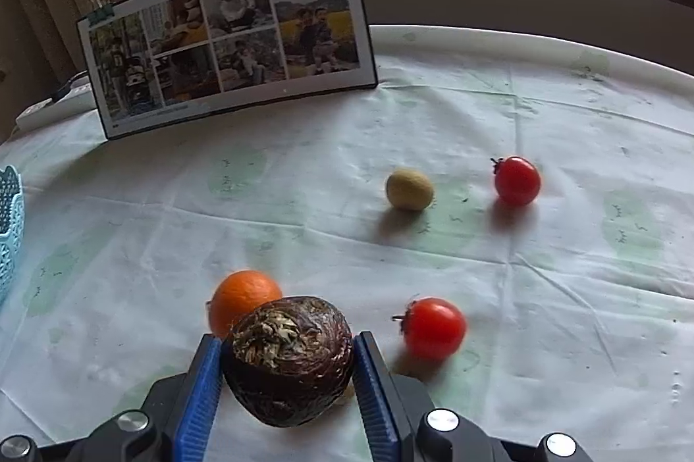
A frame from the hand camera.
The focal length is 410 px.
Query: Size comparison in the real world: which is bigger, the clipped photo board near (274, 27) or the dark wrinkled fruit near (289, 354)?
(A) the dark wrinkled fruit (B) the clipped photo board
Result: (B) the clipped photo board
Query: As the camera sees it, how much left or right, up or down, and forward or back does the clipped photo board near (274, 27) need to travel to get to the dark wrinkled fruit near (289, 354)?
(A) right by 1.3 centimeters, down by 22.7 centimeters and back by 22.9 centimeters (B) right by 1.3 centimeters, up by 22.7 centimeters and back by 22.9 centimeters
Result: (A) right by 1.3 centimeters, down by 22.7 centimeters and back by 22.9 centimeters
